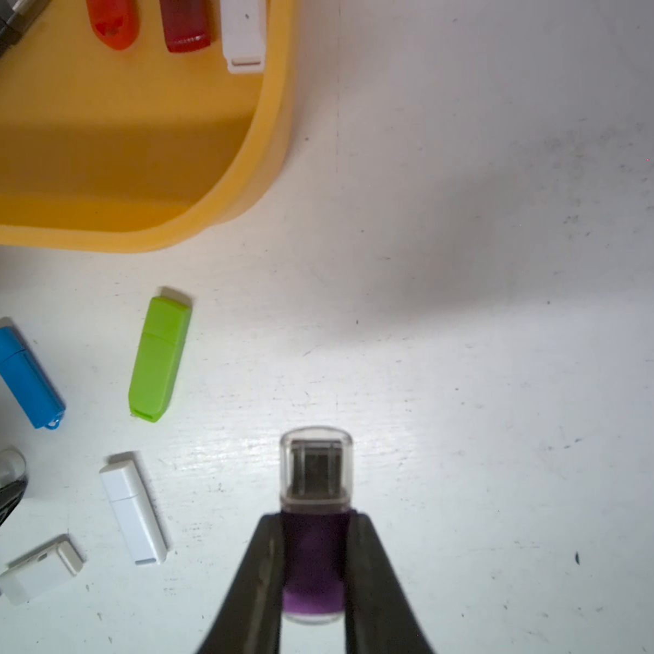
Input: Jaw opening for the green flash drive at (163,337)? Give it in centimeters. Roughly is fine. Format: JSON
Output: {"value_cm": 2}
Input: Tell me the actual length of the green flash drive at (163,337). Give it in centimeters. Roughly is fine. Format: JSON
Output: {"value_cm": 6}
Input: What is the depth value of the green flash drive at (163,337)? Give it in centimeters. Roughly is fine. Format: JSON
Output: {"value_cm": 17}
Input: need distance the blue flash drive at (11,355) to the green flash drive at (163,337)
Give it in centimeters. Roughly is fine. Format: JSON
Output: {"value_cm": 9}
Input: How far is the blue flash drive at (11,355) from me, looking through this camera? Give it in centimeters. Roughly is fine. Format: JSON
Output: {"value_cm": 19}
